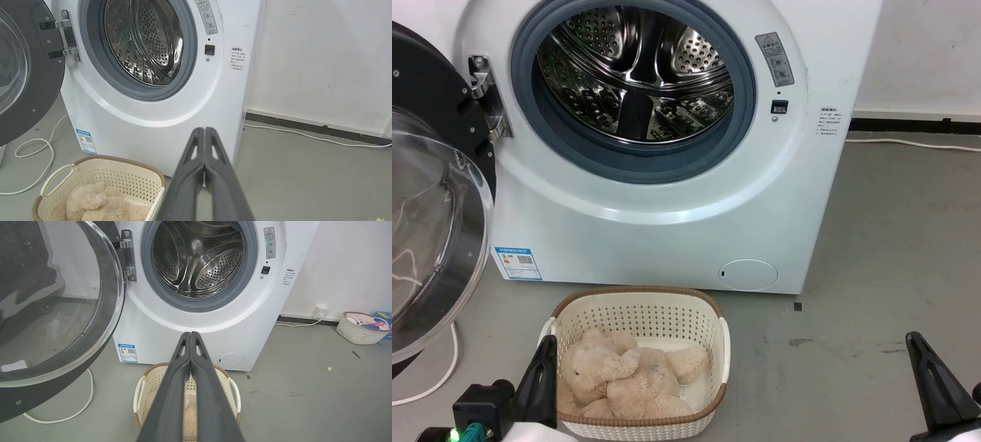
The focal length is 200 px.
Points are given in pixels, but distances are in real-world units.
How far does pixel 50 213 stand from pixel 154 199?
0.274m

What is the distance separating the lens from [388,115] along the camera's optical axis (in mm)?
858

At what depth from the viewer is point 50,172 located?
0.750m

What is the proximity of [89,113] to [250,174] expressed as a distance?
2.073 feet

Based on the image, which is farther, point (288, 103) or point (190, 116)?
point (288, 103)

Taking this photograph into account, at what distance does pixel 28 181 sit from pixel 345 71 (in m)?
1.340

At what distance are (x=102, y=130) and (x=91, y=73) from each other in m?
0.202

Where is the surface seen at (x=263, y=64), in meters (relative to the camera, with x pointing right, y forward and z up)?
(0.321, 0.942, 0.217)

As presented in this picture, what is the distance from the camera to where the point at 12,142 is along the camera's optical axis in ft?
2.960

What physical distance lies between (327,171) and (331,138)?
0.264 m

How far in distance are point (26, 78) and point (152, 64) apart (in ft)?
1.687

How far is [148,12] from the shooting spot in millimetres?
853

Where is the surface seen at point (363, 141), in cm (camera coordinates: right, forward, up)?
(82.5, 93.3, -15.1)

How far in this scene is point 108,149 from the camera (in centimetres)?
74.4

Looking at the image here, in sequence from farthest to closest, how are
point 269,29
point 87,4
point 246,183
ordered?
point 269,29 > point 246,183 > point 87,4

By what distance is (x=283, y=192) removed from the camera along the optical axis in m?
0.696

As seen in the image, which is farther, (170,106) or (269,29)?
(269,29)

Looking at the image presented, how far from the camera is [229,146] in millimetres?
549

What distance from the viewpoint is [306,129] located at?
1009 millimetres

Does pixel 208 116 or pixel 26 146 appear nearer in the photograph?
pixel 208 116

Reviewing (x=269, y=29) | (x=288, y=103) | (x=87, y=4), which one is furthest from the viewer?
(x=288, y=103)

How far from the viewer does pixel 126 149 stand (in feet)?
2.326

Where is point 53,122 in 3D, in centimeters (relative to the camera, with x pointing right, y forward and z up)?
(-75.1, 104.5, -6.5)
